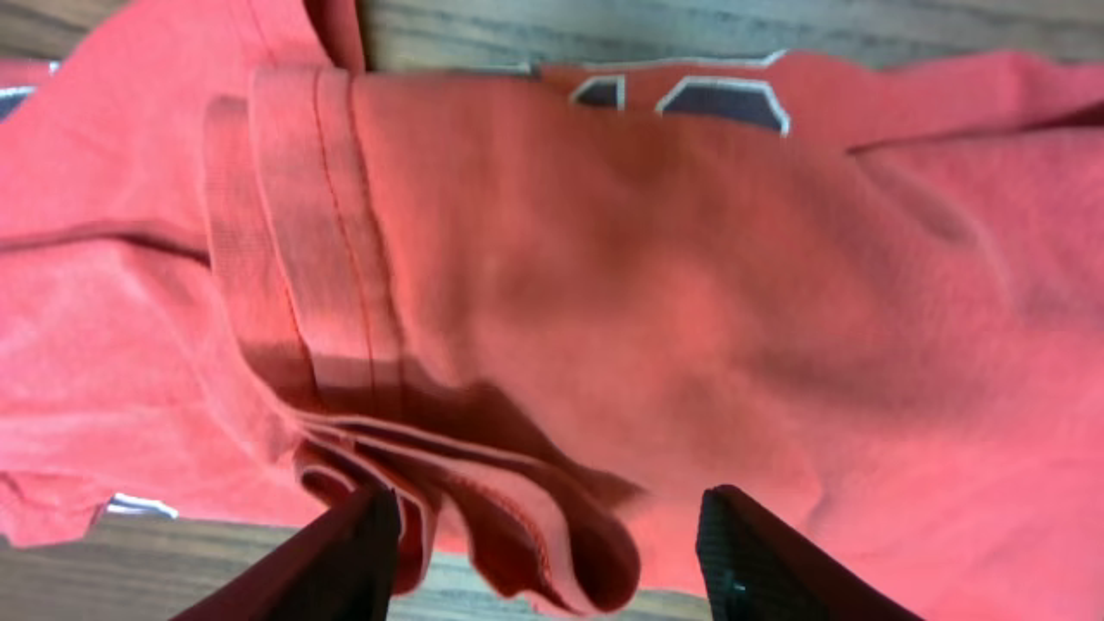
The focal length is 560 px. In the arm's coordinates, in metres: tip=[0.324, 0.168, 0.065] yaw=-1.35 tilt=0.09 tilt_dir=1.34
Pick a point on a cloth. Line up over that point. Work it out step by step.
Cloth: pixel (535, 304)
Going straight down, the gripper lands at: (563, 384)
Gap right in the image ≈ -0.007 m
Gap up in the image ≈ 0.020 m
Image right, in the arm's axes = (cos(yaw), sin(yaw)) = (cos(-1.35), sin(-1.35)) = (0.219, -0.976)
Image up, in the arm's axes = (-sin(yaw), cos(yaw)) = (0.976, 0.219)
Move = gap right * image right + gap up * image up = -0.007 * (0.219, -0.976) + 0.020 * (0.976, 0.219) = (0.018, 0.011) m
Target = tip + move = (0.324, 0.168) + (0.018, 0.011) = (0.342, 0.179) m
Distance to move = sqrt(0.018^2 + 0.011^2) = 0.021 m
Lined up before moving (within 0.02 m)? 0.021 >= 0.02, so no
